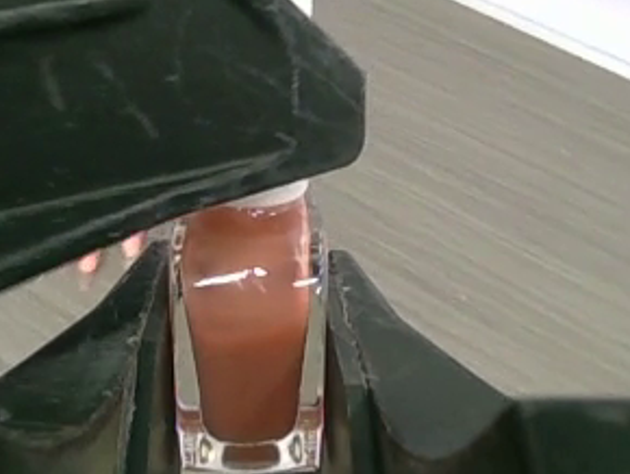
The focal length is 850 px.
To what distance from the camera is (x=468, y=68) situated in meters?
0.688

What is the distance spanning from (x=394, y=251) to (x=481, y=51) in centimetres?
22.1

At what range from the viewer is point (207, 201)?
9.7 cm

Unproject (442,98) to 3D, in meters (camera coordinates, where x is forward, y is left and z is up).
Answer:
(0.665, -0.099, 0.108)

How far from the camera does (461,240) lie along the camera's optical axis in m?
0.587

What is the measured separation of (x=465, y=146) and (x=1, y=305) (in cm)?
34.6

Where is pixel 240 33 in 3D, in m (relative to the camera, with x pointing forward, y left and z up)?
(0.094, 0.008, 0.023)

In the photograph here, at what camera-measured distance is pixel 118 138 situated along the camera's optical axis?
8.7cm

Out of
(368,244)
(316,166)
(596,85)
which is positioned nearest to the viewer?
(316,166)

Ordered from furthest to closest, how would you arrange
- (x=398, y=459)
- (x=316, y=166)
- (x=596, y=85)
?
(x=596, y=85) > (x=316, y=166) > (x=398, y=459)

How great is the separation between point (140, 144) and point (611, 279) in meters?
0.537

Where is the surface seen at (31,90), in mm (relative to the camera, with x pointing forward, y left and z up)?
(79, 27, 14)

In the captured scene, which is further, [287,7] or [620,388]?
[620,388]

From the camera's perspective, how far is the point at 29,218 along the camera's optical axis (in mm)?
83

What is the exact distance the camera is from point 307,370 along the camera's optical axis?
11.5cm

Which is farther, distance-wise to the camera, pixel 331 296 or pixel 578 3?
pixel 578 3

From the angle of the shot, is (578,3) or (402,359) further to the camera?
(578,3)

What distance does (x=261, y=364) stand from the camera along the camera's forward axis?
0.112 m

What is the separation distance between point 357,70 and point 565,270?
502mm

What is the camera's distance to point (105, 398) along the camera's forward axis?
0.264ft

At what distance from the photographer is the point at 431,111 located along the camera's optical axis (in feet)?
2.152

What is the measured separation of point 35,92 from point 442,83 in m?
0.619

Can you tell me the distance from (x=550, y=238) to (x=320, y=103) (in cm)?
51.8
